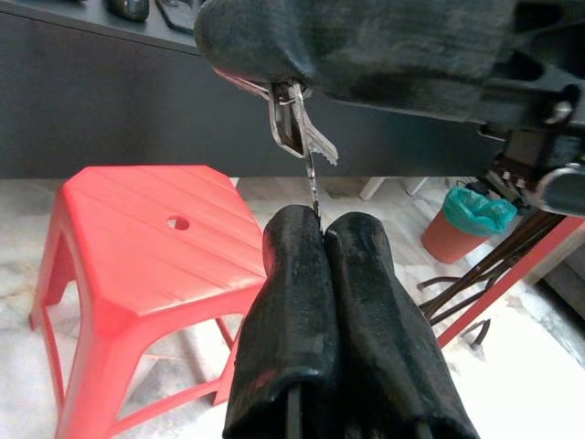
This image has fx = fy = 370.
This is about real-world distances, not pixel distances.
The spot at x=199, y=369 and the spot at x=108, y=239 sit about 48.4cm from each other.
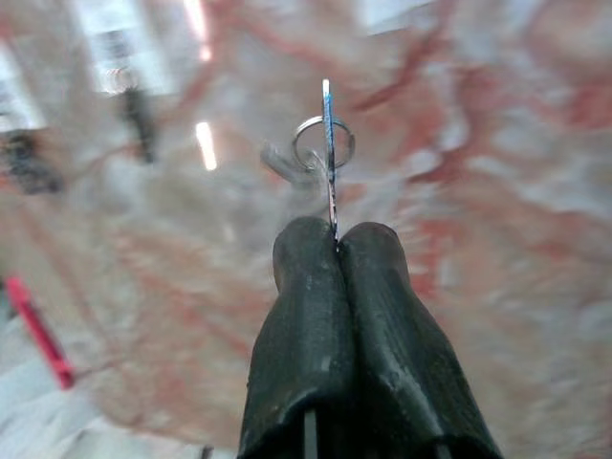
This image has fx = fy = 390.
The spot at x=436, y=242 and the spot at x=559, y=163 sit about 11.6cm from each other.
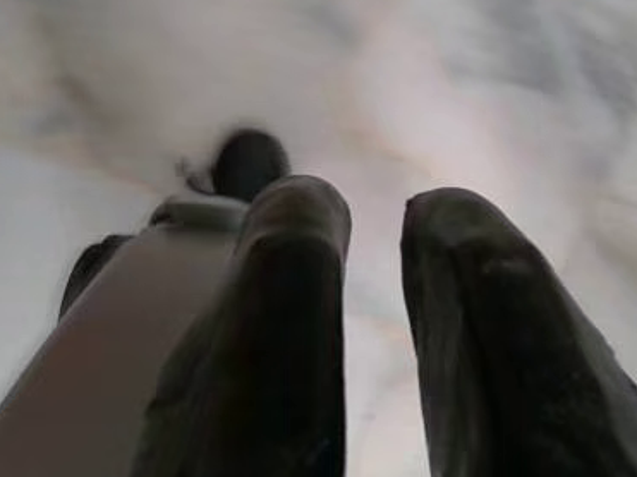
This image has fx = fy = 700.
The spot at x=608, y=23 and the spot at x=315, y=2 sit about 28.4cm from each other.
